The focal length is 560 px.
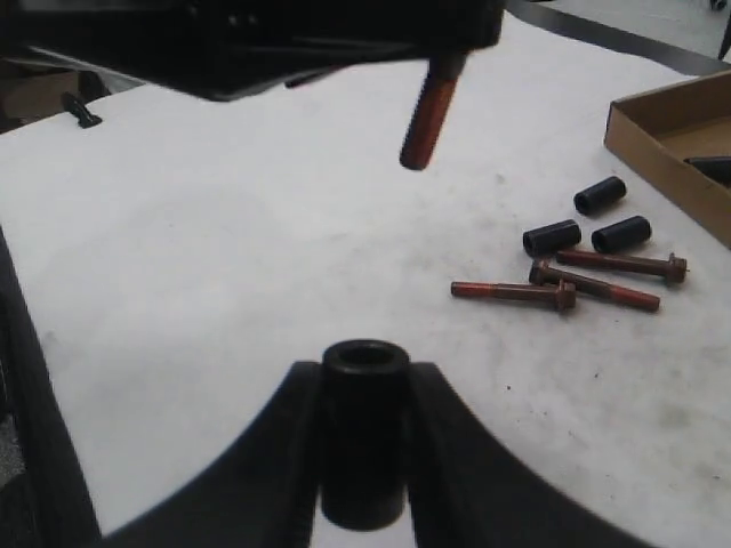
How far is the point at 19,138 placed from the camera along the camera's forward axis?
587 mm

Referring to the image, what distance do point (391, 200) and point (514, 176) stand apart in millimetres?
99

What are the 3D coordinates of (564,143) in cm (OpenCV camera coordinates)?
(16.7, -8.8, 46.9)

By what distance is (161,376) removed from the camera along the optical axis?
0.334 m

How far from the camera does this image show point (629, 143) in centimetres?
41.7

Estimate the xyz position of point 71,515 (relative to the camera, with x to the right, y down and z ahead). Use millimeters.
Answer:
(-144, 131, 276)

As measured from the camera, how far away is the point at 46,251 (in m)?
0.438

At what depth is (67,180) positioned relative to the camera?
512mm

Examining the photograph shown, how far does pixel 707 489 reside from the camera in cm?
25.1

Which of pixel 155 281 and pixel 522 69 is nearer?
pixel 155 281

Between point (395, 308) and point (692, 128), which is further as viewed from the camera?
point (692, 128)

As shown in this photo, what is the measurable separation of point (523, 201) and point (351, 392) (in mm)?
341

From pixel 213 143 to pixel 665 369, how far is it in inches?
16.50

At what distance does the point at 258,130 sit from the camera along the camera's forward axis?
21.32 inches

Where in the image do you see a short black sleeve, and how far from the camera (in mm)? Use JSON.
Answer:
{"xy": [367, 434], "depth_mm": 105}

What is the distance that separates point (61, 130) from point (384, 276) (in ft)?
1.377

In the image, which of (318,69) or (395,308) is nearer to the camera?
(318,69)

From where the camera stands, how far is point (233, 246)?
1.369ft
